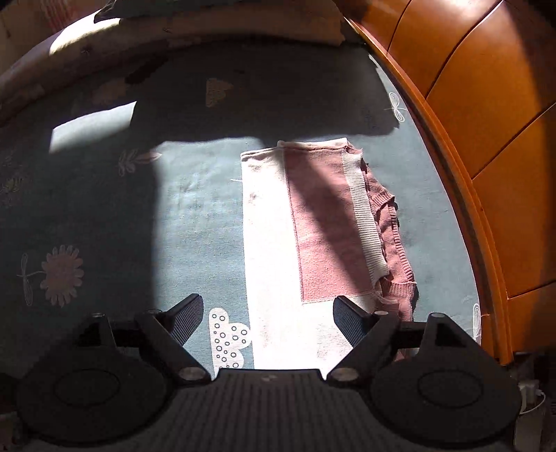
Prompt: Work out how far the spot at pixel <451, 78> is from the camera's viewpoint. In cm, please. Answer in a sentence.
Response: Measured from the camera, the spot at pixel <451, 78> is 40.5 centimetres away.

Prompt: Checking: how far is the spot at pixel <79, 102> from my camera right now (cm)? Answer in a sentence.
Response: The spot at pixel <79, 102> has a depth from the camera of 63.6 centimetres.

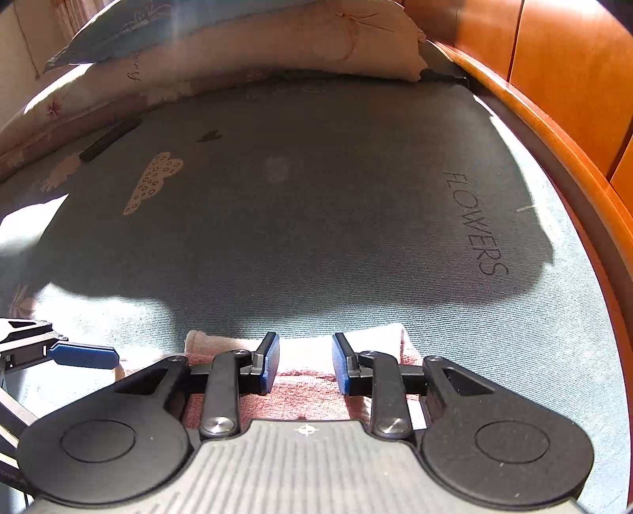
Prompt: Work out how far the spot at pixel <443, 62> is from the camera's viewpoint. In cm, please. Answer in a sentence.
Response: Measured from the camera, the spot at pixel <443, 62> is 41.8 centimetres away.

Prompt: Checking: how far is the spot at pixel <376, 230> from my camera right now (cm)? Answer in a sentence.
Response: The spot at pixel <376, 230> has a depth from the camera of 23.8 centimetres.

